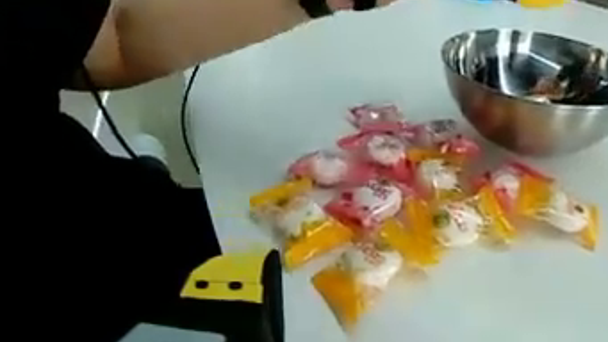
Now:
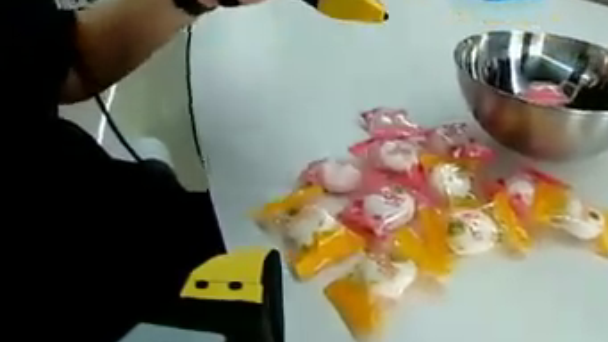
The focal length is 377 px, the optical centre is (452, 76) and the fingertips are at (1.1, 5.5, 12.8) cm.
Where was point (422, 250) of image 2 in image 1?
[408, 241]
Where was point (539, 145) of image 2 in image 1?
[525, 140]
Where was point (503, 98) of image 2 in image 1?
[491, 95]
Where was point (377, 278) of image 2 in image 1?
[362, 267]
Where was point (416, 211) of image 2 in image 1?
[403, 202]
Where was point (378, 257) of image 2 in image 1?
[365, 246]
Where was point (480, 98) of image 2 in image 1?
[468, 95]
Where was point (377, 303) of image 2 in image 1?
[362, 292]
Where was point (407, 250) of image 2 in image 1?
[393, 240]
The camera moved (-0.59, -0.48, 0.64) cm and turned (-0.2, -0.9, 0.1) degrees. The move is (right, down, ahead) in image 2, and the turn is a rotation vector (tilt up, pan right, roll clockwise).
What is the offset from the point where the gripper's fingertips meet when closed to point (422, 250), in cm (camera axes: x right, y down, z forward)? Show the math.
Same point in image 1: (408, 241)
Lens distortion: too large to triangulate
Estimated depth ≈ 22.7 cm
Right of the camera ≈ -1.9 cm
Down from the camera ≈ 11.4 cm
Offset = (right, down, depth) − fingertips = (-1.9, 11.4, 22.7) − (1.1, 5.5, 12.8) = (-3.0, 5.9, 9.9) cm
If I closed now, would that point be between the fingertips? no
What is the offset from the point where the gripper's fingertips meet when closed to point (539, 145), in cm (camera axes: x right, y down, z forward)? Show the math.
Same point in image 1: (525, 140)
Lens distortion: small
Without the rotation = (525, 140) rotated by (0.2, 0.9, -0.1) degrees = (531, 139)
Disparity in x = 531 − 539 = -8 px, too small to triangulate
Estimated depth ≈ 29.3 cm
Right of the camera ≈ 7.0 cm
Down from the camera ≈ 5.5 cm
Offset = (right, down, depth) − fingertips = (7.0, 5.5, 29.3) − (1.1, 5.5, 12.8) = (5.9, 0.0, 16.5) cm
If I closed now, would that point be between the fingertips? no
